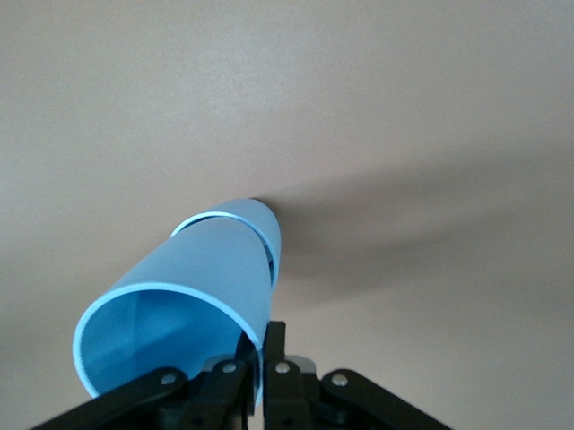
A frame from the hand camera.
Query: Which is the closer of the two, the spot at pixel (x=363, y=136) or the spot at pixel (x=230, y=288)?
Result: spot at pixel (x=230, y=288)
